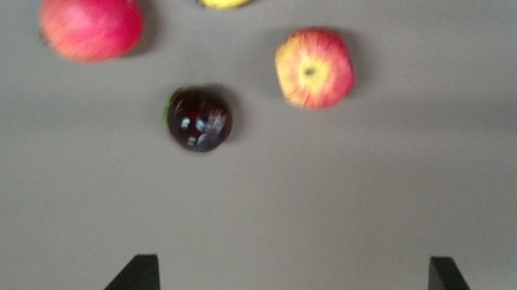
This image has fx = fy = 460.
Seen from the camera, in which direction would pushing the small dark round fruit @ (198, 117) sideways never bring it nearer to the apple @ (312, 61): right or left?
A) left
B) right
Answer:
A
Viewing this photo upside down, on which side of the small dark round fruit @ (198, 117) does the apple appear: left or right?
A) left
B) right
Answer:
A
